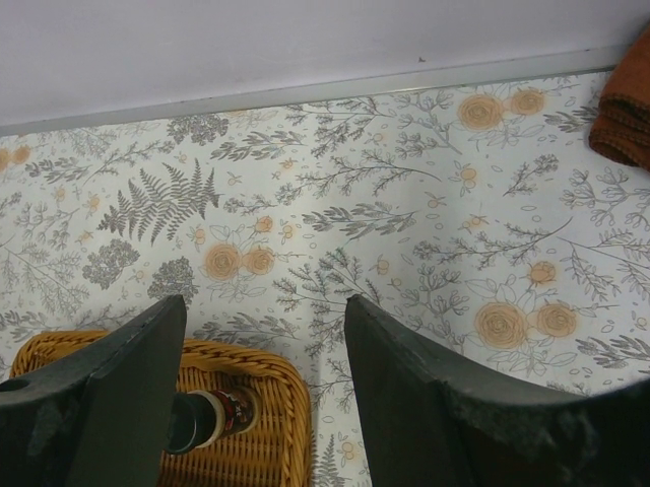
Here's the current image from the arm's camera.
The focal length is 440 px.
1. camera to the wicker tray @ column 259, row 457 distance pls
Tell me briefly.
About 38.1 centimetres from the camera.
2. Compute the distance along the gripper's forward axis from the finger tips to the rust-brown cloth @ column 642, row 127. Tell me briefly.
About 21.1 centimetres.
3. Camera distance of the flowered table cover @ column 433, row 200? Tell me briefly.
About 40.7 centimetres.
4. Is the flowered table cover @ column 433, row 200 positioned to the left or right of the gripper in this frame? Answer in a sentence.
The answer is right.
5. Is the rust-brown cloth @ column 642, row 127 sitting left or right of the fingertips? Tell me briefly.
Easy: right.
